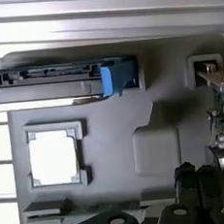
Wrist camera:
<question>Which is farther out, the upright expansion card seen at (x=221, y=118) or point (x=175, y=53)?</question>
<answer>Point (x=175, y=53)</answer>
<question>Which is farther out, the holder seen at (x=157, y=147) or the processor chip seen at (x=57, y=159)?</question>
<answer>The processor chip</answer>
<question>Which is farther out, point (x=160, y=18) or point (x=154, y=163)?</question>
<answer>Point (x=160, y=18)</answer>
<question>Which is farther out, point (x=74, y=47) or point (x=193, y=57)?</question>
<answer>Point (x=74, y=47)</answer>
<question>What depth would a depth sensor at the camera report for point (x=22, y=51)? Answer in cm.</question>
<answer>38.7cm</answer>
<question>How far back from the lens is point (x=39, y=180)? Answer in cm.</question>
<answer>38.3cm</answer>
<question>how far is it the holder seen at (x=157, y=147) to the processor chip seen at (x=57, y=159)
Answer in cm.</question>
<answer>16.2cm</answer>
